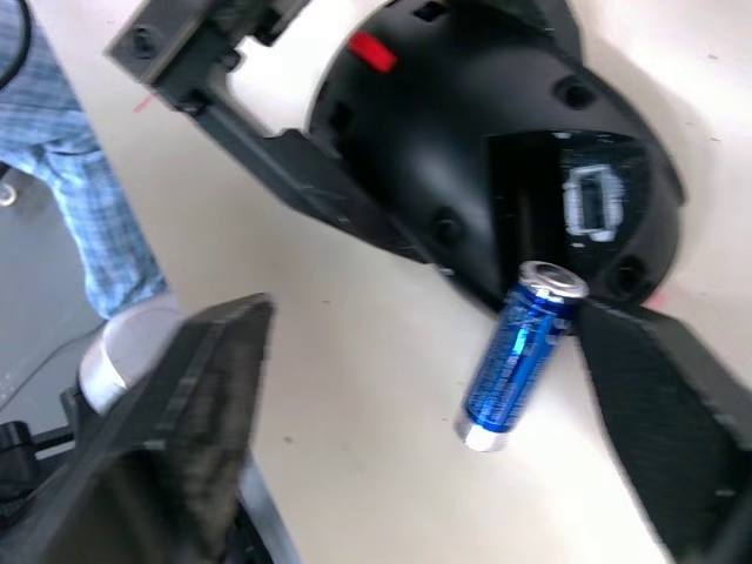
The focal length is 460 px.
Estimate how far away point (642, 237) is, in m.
0.101
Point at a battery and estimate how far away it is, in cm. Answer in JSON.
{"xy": [546, 294], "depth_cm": 9.8}
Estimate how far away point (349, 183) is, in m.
0.116
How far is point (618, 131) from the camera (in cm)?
10.2
